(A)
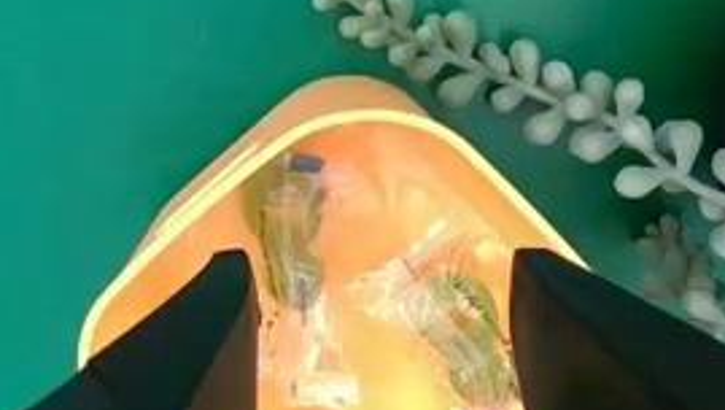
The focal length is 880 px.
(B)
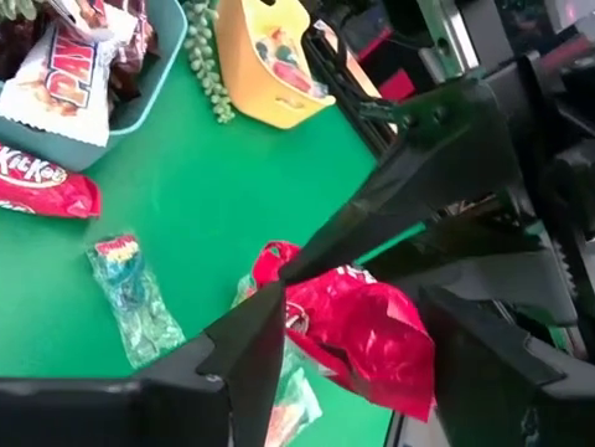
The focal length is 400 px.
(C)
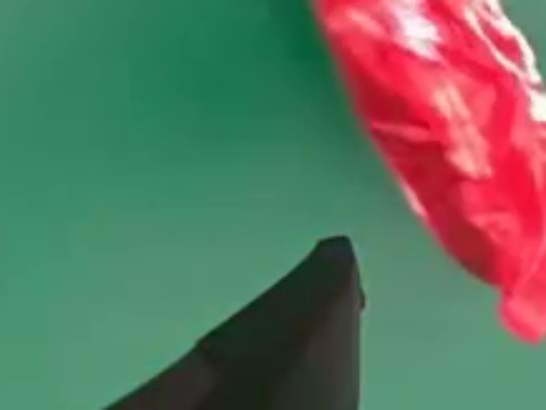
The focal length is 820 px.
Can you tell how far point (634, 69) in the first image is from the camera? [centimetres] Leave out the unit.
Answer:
23.5
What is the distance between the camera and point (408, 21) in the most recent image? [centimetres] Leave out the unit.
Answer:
11.0
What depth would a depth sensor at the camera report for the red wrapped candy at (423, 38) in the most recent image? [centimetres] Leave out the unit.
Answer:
11.0
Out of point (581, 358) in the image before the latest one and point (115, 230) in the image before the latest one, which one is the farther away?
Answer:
point (115, 230) in the image before the latest one
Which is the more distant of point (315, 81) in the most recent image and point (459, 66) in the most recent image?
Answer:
point (315, 81) in the most recent image
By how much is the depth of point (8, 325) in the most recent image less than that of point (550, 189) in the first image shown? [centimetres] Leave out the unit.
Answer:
9.6
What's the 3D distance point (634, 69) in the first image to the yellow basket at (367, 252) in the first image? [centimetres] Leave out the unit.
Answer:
8.6
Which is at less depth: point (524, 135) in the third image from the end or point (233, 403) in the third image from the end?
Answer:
point (233, 403) in the third image from the end
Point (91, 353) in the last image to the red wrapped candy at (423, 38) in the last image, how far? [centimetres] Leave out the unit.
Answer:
8.4
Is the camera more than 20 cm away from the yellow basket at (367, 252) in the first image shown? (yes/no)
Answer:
yes
